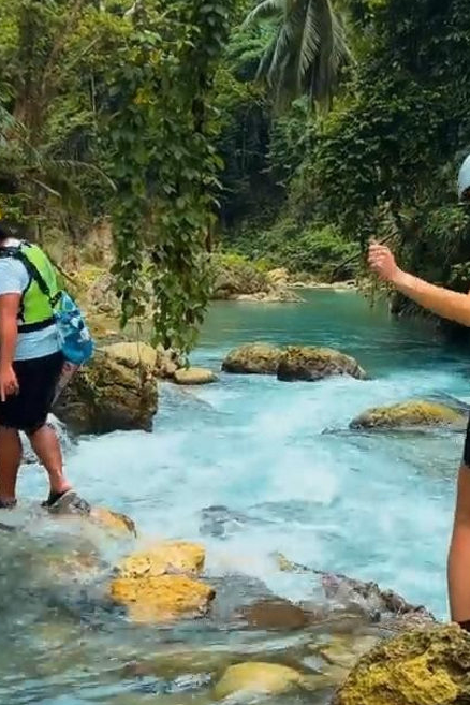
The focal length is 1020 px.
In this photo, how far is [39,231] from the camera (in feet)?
59.3

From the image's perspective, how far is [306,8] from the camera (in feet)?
90.4

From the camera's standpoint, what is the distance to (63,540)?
4.97 metres

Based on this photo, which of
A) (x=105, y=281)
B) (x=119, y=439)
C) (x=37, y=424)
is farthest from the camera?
(x=105, y=281)

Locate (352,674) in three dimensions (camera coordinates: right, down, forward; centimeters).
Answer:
(34, 94, 299)

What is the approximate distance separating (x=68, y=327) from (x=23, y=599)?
141 centimetres

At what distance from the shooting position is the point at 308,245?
125ft

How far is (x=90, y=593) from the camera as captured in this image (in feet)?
14.1

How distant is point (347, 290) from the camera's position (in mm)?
32772

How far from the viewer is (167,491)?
7450mm

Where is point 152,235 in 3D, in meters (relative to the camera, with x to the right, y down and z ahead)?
(-0.52, -0.73, 6.40)

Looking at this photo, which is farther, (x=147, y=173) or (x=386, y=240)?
(x=386, y=240)

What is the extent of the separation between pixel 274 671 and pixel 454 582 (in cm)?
65

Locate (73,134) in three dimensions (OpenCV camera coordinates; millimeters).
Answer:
(-4002, -5398, 25249)

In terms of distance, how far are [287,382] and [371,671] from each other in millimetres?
10433

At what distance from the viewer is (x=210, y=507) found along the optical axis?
6.83 meters

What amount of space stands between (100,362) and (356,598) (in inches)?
214

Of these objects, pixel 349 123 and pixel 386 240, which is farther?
pixel 386 240

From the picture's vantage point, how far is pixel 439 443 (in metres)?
9.13

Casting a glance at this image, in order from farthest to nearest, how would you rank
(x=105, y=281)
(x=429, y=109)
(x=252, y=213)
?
(x=252, y=213) > (x=105, y=281) > (x=429, y=109)

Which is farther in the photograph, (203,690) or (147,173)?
(147,173)

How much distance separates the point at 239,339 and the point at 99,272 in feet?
27.5

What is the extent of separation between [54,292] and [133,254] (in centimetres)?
106
